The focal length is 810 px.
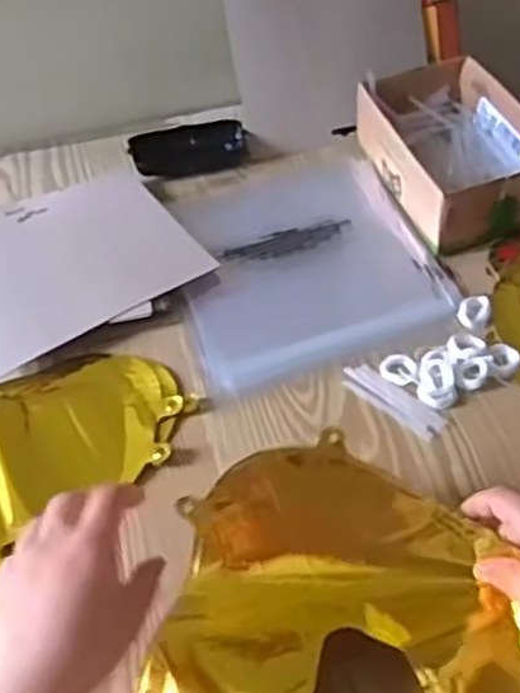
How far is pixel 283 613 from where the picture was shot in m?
0.491

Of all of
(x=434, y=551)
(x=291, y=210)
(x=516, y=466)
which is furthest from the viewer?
(x=291, y=210)

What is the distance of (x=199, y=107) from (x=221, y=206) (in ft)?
0.459

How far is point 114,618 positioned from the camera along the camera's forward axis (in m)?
0.422

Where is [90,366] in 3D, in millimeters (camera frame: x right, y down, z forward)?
(-127, 13, 650)

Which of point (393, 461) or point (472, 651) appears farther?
point (393, 461)

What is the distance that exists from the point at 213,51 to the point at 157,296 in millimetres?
291

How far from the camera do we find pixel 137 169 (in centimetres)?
78.7

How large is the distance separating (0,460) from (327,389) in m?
0.234

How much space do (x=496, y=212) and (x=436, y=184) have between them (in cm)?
6.4

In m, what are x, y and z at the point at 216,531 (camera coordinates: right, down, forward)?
(-0.025, 0.116, 0.534)

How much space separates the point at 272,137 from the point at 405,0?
0.190 metres

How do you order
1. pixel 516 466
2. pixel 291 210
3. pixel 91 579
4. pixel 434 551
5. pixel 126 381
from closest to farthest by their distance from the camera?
1. pixel 91 579
2. pixel 434 551
3. pixel 516 466
4. pixel 126 381
5. pixel 291 210

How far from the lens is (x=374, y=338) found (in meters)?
0.647

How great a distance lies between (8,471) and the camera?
0.590 metres

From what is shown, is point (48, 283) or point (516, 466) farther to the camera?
point (48, 283)

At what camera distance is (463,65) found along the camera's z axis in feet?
2.515

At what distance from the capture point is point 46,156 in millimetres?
830

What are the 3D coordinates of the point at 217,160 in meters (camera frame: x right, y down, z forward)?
(-0.040, -0.186, 0.805)

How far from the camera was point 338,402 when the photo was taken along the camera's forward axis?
0.607 m

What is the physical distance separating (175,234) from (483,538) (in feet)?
1.262

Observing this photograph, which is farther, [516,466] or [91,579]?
[516,466]

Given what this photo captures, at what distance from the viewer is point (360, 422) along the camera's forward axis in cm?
59.2
